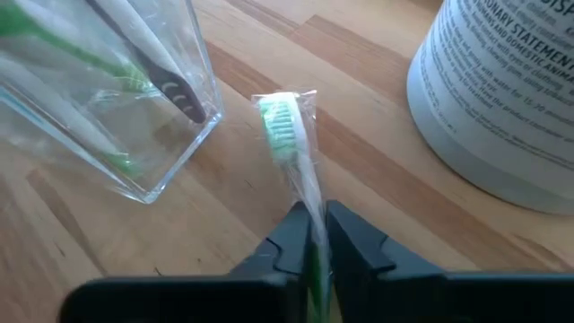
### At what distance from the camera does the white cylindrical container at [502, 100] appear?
About 3.4 inches.

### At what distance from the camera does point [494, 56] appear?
About 3.3 inches.

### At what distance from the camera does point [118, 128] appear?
About 4.9 inches.

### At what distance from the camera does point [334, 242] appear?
About 3.6 inches.

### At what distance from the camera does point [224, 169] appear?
About 4.7 inches.

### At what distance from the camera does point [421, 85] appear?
About 4.7 inches.

